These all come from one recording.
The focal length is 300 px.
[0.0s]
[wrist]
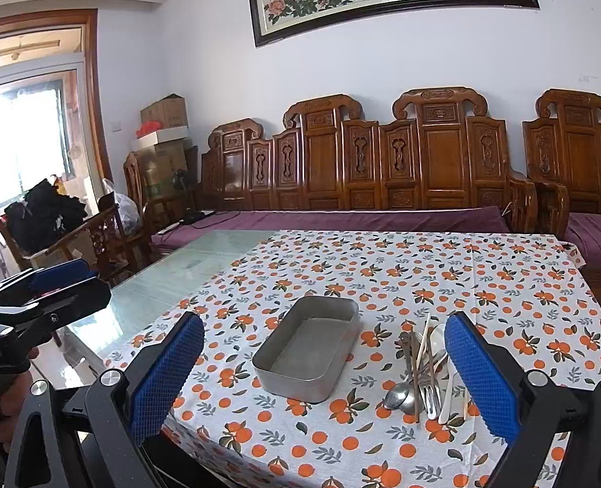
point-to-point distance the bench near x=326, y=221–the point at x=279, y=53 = 1.19 m
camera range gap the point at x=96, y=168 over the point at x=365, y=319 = 1.45 m
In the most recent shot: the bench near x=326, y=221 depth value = 1.53 m
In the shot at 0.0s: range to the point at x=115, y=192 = 2.02 m
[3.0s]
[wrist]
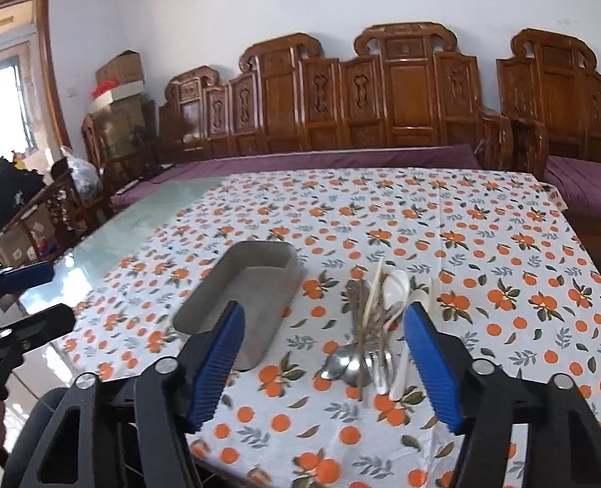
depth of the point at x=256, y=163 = 1.52 m
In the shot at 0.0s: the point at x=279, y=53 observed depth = 1.67 m
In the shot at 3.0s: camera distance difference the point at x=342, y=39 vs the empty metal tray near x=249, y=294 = 0.82 m
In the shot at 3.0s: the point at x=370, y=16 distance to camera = 1.16 m
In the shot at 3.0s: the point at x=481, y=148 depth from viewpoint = 1.05 m
